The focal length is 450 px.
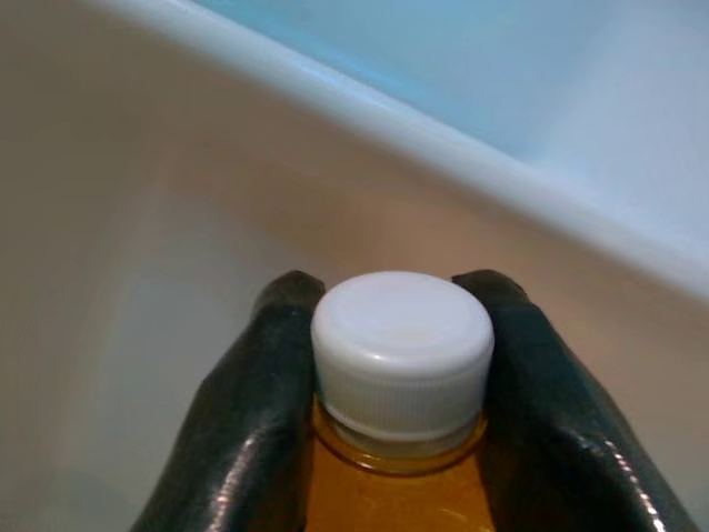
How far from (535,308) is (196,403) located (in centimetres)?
5.4

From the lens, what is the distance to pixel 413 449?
0.209 feet

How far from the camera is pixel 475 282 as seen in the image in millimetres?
83

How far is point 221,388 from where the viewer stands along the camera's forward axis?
0.060 metres

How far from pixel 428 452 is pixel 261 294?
3.8cm

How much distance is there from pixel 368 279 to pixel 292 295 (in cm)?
1.3

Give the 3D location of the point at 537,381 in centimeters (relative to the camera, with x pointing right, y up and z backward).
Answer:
(2.5, -1.6, -6.1)

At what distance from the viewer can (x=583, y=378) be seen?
0.061 m

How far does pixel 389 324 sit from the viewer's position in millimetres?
65

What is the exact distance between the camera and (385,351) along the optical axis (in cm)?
6.0

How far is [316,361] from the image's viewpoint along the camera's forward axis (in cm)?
6.5

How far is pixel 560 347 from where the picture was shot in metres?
0.066

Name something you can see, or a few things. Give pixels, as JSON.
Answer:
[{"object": "amber bottle", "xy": [390, 489]}]

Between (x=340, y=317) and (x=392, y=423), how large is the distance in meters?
0.017

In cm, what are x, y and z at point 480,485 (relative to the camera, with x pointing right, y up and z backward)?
(1.9, -3.4, -6.9)
